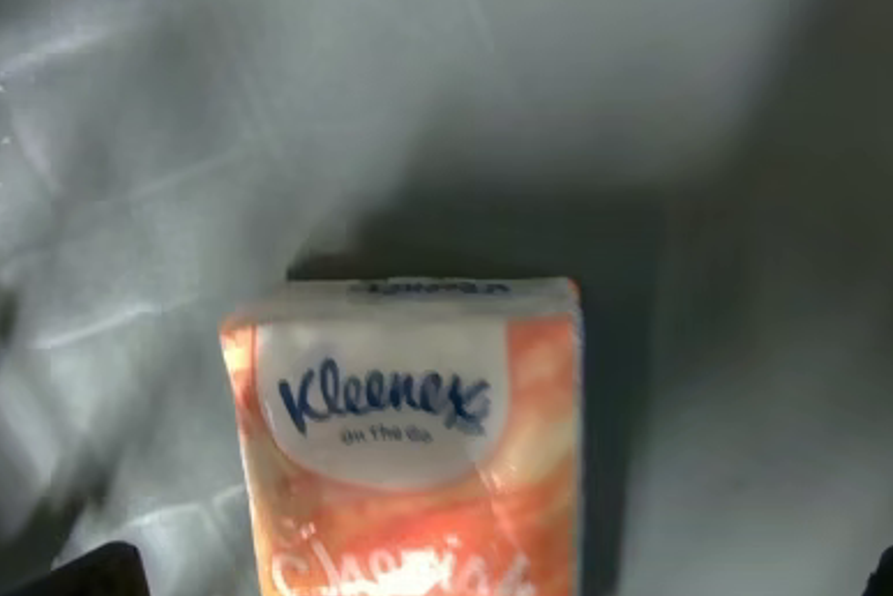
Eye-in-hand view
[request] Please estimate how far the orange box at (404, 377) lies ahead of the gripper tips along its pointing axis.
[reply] Approximately 0.6 in.
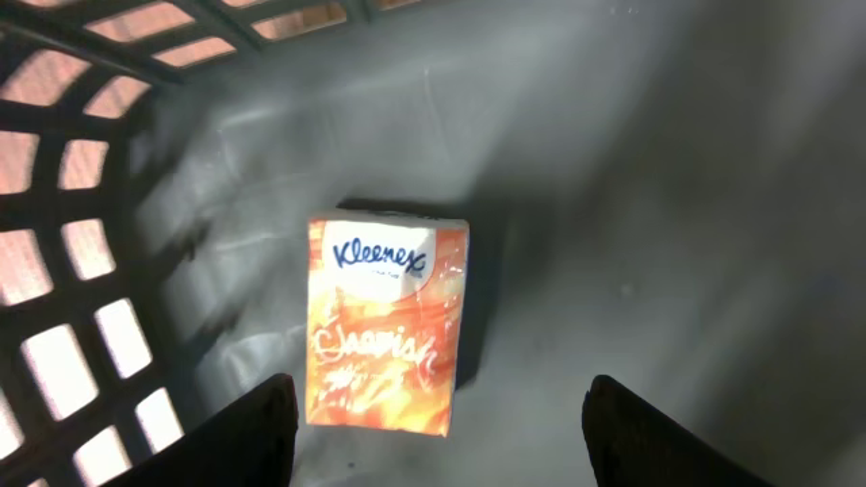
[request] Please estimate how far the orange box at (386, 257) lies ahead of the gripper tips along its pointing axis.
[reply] Approximately 1.8 in.
